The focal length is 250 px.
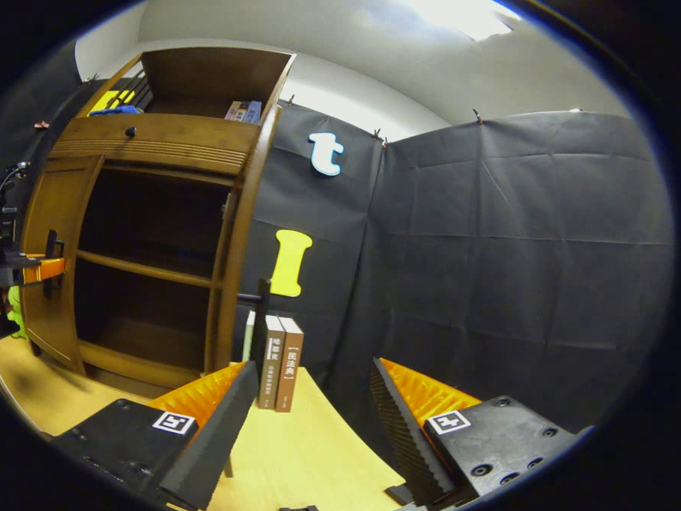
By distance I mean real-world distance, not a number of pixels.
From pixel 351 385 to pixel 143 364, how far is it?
36.94 inches

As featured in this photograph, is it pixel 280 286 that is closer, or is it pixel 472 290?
pixel 472 290

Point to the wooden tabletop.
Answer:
(297, 453)

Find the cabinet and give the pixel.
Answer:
(160, 146)

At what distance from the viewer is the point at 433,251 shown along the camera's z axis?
2.900 ft

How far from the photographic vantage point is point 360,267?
1.193m

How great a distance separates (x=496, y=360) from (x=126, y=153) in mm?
1140

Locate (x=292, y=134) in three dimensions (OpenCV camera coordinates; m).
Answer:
(-0.220, -0.677, 1.044)

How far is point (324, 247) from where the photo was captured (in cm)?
113.5

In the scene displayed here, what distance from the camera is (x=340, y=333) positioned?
1.187 meters

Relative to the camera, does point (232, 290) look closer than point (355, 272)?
Yes

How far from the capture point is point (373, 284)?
1104mm

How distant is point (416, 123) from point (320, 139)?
969mm

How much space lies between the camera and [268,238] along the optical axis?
1.023m

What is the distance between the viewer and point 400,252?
1019 mm

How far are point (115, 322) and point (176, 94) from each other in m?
1.042

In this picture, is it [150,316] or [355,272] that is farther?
[355,272]

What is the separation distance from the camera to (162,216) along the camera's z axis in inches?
24.82

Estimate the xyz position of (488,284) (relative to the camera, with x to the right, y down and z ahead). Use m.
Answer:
(0.482, 0.104, 0.677)
